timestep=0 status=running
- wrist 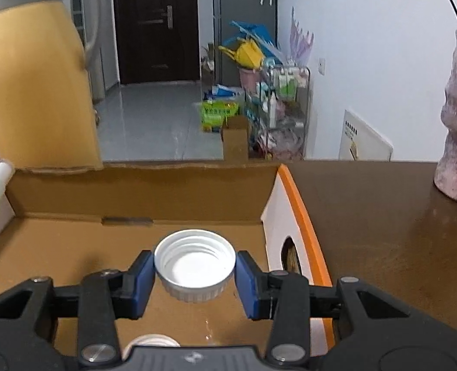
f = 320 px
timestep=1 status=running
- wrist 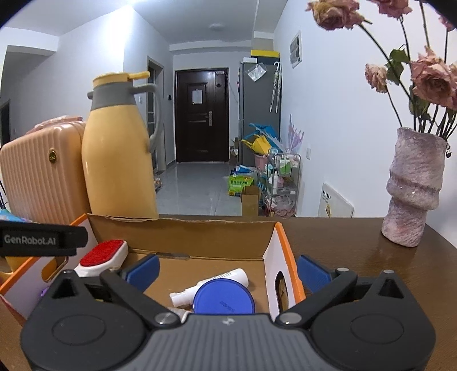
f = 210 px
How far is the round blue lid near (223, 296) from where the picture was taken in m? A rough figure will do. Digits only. 0.2
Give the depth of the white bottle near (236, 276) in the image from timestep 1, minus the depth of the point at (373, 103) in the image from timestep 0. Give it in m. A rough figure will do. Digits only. -0.9
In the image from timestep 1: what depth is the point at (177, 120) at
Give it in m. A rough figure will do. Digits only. 4.3
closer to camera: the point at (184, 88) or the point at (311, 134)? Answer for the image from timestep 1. point at (311, 134)
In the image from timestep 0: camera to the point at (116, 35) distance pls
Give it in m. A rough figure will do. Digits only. 4.0
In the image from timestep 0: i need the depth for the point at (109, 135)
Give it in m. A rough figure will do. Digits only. 2.8
